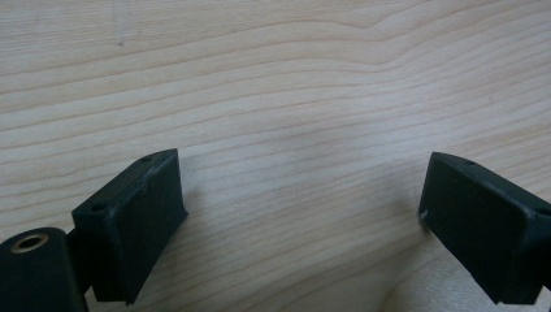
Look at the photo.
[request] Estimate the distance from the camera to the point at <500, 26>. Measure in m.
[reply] The estimated depth of the point at <500, 26> from the camera is 0.145 m.
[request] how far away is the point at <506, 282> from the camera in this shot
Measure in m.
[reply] As far as I can tell, the point at <506, 282> is 0.064 m from the camera.
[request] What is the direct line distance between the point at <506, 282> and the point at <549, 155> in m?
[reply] As the crow flies, the point at <506, 282> to the point at <549, 155> is 0.082 m.
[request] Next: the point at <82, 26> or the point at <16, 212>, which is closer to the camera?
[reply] Between the point at <16, 212> and the point at <82, 26>, the nearer to the camera turns out to be the point at <16, 212>.
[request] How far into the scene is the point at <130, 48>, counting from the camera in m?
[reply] The distance between the lens and the point at <130, 48> is 0.137 m.
